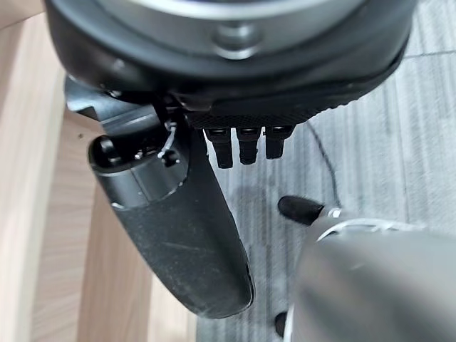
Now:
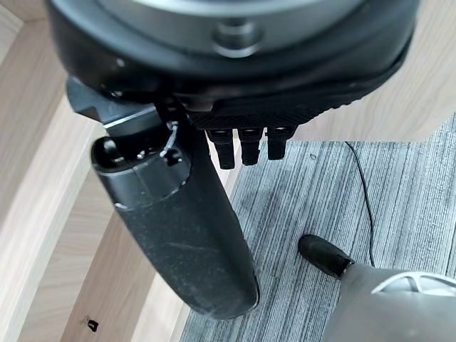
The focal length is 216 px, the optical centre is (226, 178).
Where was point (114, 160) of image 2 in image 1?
on the gripper
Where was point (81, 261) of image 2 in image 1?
[69, 297]
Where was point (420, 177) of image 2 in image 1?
[360, 119]
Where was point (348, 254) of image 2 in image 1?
[321, 203]
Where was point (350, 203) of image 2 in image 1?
[310, 158]
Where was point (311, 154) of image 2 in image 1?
hidden
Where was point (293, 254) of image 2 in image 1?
[276, 219]
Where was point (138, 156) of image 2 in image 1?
on the gripper
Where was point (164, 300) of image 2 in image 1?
[169, 304]
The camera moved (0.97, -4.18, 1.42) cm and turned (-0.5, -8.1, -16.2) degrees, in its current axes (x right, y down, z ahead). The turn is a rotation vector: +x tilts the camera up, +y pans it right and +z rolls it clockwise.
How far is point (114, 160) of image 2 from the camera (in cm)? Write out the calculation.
In image 1: it moves with the camera, so can't triangulate
Estimated depth: about 6.7 cm
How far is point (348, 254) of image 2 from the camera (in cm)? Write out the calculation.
In image 1: (321, 203)
Lens distortion: small
Without the rotation = (321, 203) rotated by (0.5, 8.1, 16.2) degrees = (348, 235)
Disparity in y = 235 - 254 = -19 px
Pixels from centre = 235 - 178 = 57 px
Depth = (focal length * move down - pixels from centre * move ahead) / disparity = (216 * (-4.18) - 57 * 1.42) / (-19) = (-902.88 - 80.94) / (-19) = -983.82 / (-19) = 51.8 cm
